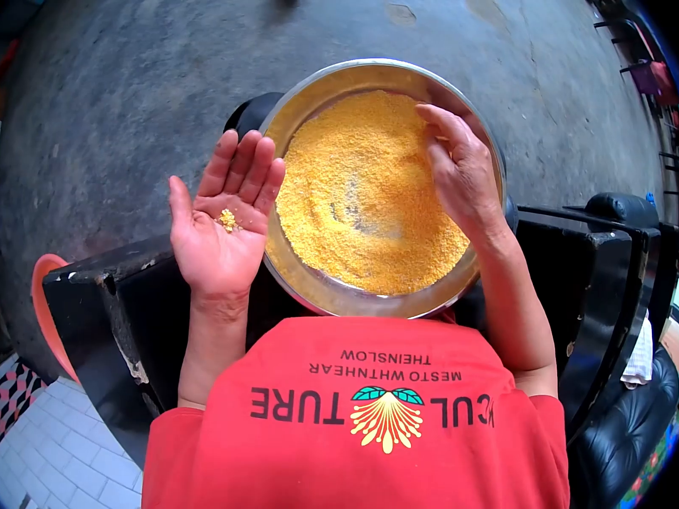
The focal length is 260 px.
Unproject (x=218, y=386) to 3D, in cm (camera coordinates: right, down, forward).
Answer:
(-10.1, 11.3, 18.5)

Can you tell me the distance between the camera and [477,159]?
18.3 centimetres

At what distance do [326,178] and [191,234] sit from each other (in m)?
0.154

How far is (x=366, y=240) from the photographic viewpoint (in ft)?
0.985

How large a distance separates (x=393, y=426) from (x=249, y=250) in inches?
7.27

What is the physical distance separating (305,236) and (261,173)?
4.17 inches

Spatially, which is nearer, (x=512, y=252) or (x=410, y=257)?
(x=512, y=252)

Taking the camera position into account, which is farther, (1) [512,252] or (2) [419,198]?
(2) [419,198]

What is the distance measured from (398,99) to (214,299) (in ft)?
0.945

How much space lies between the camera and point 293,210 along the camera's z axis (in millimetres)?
281

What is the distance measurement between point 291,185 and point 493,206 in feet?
0.663

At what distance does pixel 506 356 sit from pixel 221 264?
302 mm

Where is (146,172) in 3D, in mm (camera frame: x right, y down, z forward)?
(-623, -272, 650)

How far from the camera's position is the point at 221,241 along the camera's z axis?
0.206m

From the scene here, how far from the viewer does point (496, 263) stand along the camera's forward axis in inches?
7.87

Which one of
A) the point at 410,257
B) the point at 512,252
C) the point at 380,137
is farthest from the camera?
the point at 410,257

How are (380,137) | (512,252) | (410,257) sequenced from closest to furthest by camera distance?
(512,252) → (380,137) → (410,257)

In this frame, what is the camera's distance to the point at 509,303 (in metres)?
0.215

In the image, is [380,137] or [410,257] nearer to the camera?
[380,137]

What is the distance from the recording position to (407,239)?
306 mm

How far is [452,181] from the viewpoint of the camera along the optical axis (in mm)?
194

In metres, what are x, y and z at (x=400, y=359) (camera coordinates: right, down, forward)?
(0.051, 0.086, 0.199)

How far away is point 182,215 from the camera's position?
184 millimetres
